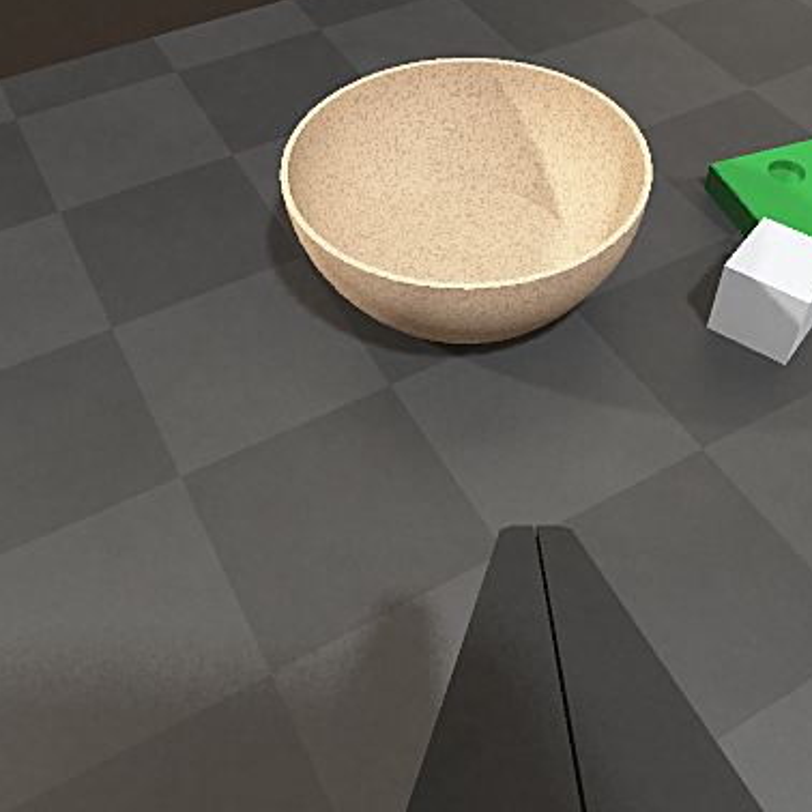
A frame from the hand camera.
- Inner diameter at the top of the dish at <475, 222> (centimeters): 9
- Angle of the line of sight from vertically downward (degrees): 39
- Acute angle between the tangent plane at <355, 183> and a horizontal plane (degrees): 59
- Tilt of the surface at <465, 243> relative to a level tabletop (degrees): 0
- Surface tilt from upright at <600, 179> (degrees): 25
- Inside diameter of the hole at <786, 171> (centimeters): 1
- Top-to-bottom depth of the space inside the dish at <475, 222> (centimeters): 3
